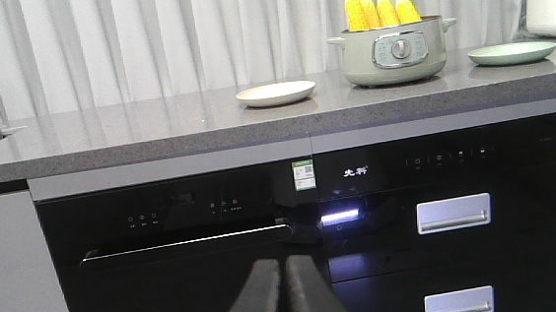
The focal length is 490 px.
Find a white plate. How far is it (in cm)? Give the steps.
Location: (255, 99)
Edge pixels: (240, 100), (313, 88)
Size in pixels = √((313 − 240)² + (100 − 88)²) = 74 px
True size ≈ 17.8 cm
Distance = focal length × true size ÷ size in pixels = 490 × 17.8 ÷ 74 = 117.9 cm
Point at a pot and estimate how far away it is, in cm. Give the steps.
Location: (400, 53)
Edge pixels: (391, 26), (400, 82)
Size in pixels = √((400 − 391)² + (82 − 26)²) = 57 px
True size ≈ 12.3 cm
Distance = focal length × true size ÷ size in pixels = 490 × 12.3 ÷ 57 = 105.7 cm
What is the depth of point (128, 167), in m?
1.006
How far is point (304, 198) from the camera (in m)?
1.065
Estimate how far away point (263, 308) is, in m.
0.079
